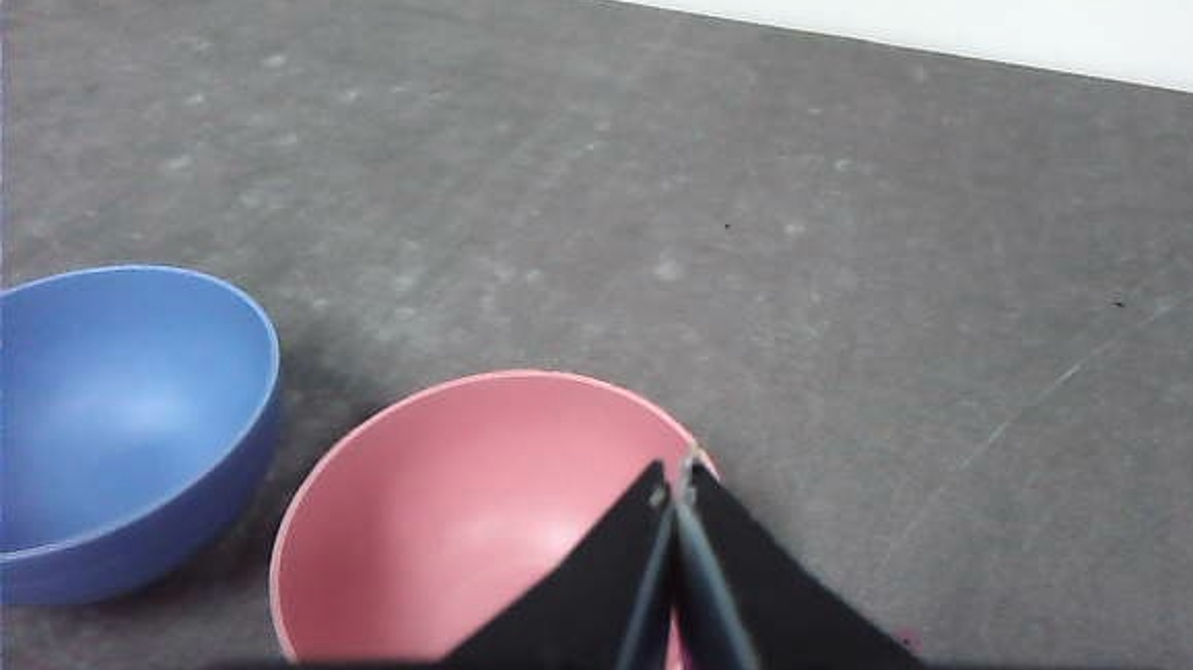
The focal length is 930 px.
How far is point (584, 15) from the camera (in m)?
0.78
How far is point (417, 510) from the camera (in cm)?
35.9
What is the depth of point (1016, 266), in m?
0.55
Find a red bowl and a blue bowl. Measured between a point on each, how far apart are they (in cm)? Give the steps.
Red bowl: at (464, 516), depth: about 37.0 cm
Blue bowl: at (114, 419), depth: about 40.9 cm
Difference in the image plane: about 16.5 cm
Depth difference = 40.9 - 37.0 = 3.9 cm
Distance = sqrt(difference in the image plane^2 + depth difference^2) = sqrt(16.5^2 + 3.9^2) = 17.0 cm
